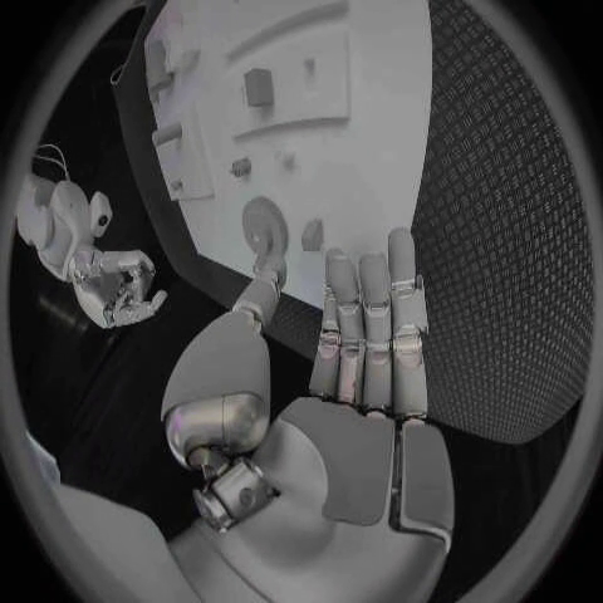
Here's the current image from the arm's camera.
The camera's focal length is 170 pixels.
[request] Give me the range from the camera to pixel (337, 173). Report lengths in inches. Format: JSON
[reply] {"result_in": 4.4}
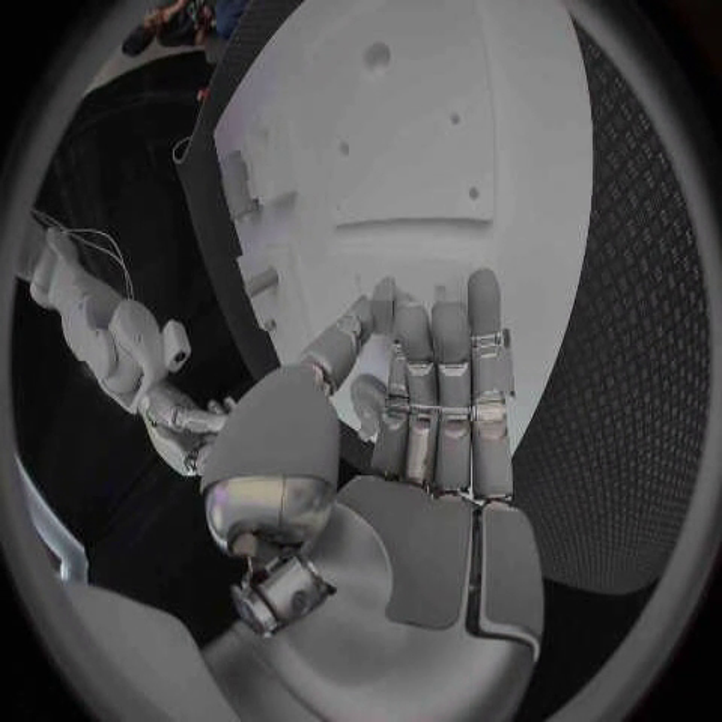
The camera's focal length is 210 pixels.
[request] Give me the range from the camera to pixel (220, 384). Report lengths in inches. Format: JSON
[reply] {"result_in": 45.7}
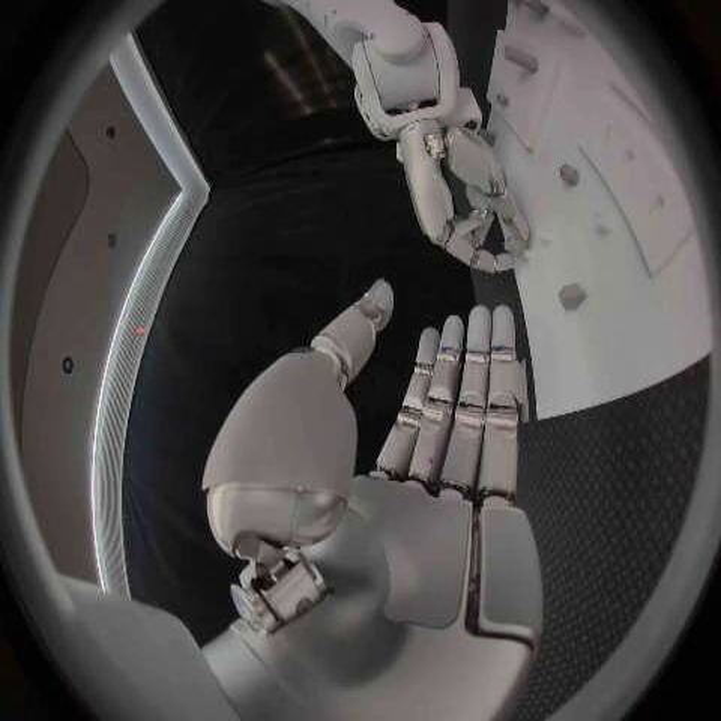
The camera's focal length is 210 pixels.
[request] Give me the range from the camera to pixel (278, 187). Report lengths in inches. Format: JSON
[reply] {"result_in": 44.5}
